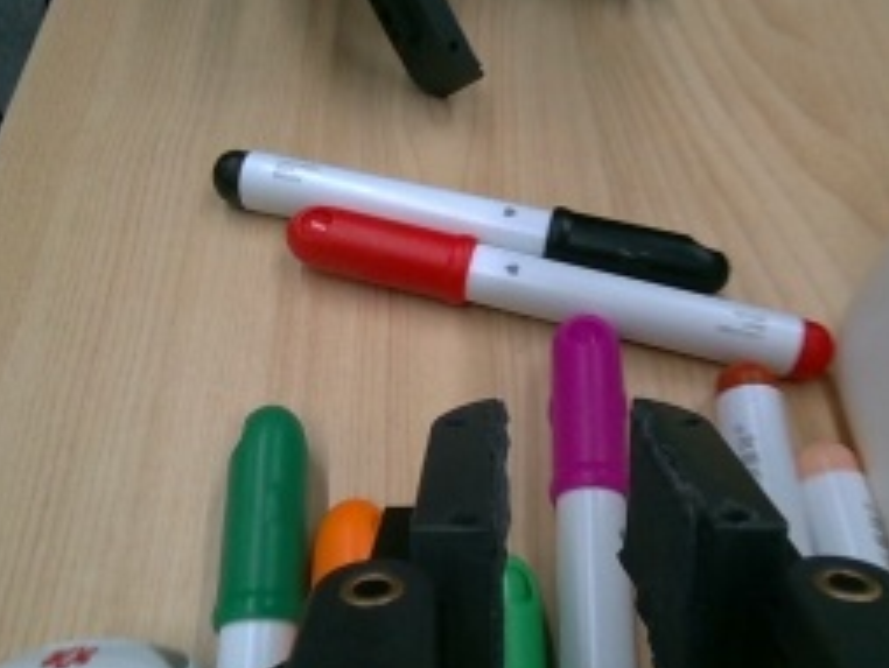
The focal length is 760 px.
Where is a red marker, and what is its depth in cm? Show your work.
Pixel: (362, 246)
Edge pixels: (287, 231), (830, 351)
Span in pixels = √((830 − 287)² + (351 − 231)²) = 556 px
Real span ≈ 13.4 cm
Depth = focal length × real span ÷ span in pixels = 760 × 13.4 ÷ 556 = 18.3 cm
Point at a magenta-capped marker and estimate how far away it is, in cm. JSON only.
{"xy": [589, 396], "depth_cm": 16.5}
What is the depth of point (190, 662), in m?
0.133
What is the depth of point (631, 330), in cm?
18.5
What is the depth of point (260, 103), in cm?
22.8
